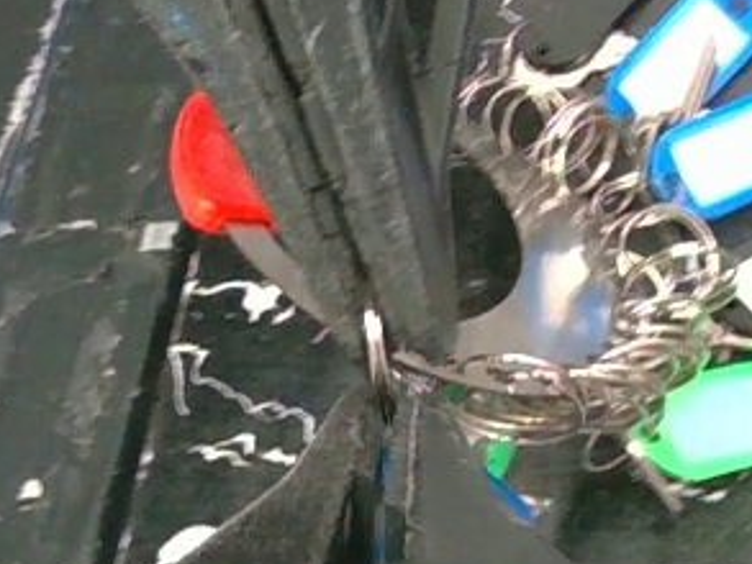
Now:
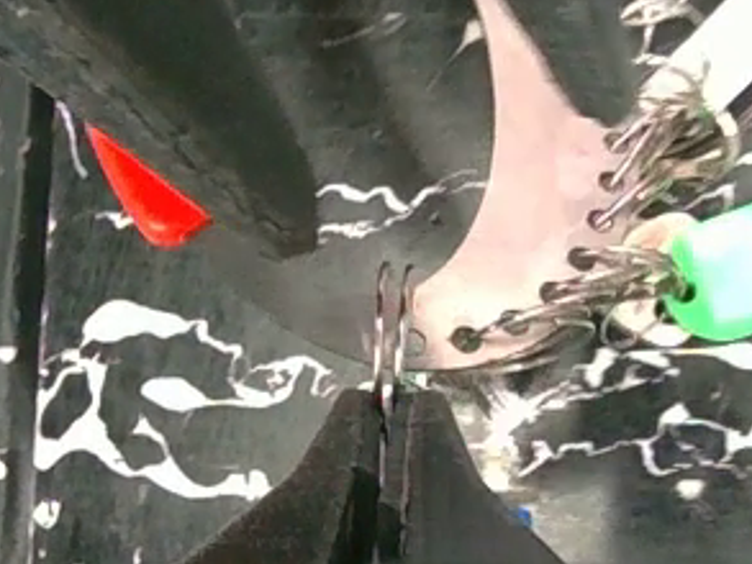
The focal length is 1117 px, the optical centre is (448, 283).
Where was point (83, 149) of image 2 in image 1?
[188, 392]
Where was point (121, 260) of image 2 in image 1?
[210, 489]
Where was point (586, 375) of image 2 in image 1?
out of view
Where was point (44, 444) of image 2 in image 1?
out of view
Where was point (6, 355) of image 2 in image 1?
out of view
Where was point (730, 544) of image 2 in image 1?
out of view
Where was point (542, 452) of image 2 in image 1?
out of view
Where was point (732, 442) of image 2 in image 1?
out of view
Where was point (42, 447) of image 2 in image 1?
out of view
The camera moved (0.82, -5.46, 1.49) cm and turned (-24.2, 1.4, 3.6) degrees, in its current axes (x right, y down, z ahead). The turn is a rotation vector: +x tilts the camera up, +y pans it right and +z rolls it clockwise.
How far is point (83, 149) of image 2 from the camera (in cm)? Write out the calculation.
Same point in image 1: (188, 392)
Lens distortion: small
Without the rotation = (188, 392) rotated by (24.2, -1.4, -3.6) degrees = (138, -75)
Disparity in y = -75 - 149 = -224 px
Pixels from centre = -75 - 283 = -358 px
Depth = (focal length * move down - pixels from centre * move ahead) / disparity = (1117 * (-5.46) - (-358) * 1.49) / (-224) = (-6098.82 - (-533.42)) / (-224) = -5565.4 / (-224) = 24.8 cm
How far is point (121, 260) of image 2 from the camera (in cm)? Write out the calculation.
Same point in image 1: (210, 489)
Lens distortion: small
Without the rotation = (210, 489) rotated by (24.2, -1.4, -3.6) degrees = (177, 26)
Disparity in y = 26 - 260 = -234 px
Pixels from centre = 26 - 283 = -257 px
Depth = (focal length * move down - pixels from centre * move ahead) / disparity = (1117 * (-5.46) - (-257) * 1.49) / (-234) = (-6098.82 - (-382.93)) / (-234) = -5715.89 / (-234) = 24.4 cm
